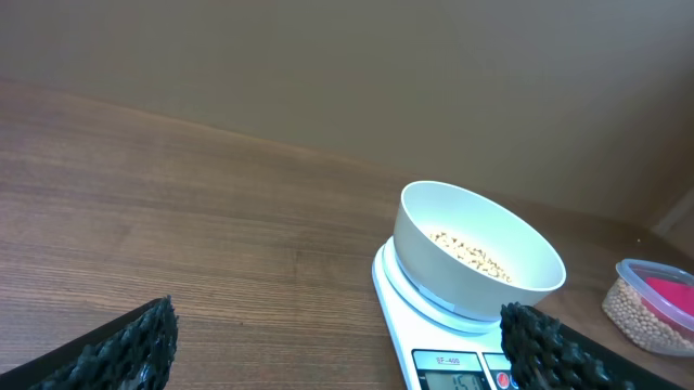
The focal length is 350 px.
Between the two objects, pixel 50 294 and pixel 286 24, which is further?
pixel 286 24

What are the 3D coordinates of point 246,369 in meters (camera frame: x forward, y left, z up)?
(0.254, 0.073, -0.126)

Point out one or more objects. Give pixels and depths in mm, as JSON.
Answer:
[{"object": "bowl", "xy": [477, 251], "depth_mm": 408}]

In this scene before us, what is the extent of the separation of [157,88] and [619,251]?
0.900 meters

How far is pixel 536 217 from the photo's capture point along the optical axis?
0.713 meters

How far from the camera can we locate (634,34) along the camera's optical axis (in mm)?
613

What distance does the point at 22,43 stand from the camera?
47.0 cm

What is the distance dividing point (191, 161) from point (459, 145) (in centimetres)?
47.6

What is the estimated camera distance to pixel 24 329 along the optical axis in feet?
0.745

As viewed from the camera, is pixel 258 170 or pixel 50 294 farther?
pixel 258 170

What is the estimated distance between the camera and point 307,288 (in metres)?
0.342

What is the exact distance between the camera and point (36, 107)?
17.51 inches

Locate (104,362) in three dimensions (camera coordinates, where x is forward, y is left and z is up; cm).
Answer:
(6.9, 4.8, -3.3)

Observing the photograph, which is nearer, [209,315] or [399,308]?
[209,315]

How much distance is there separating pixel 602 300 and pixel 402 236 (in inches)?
15.55

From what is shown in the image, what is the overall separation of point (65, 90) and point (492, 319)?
63.0cm

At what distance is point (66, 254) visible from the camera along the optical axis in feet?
0.931

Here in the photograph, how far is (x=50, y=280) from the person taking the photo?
26.1 cm
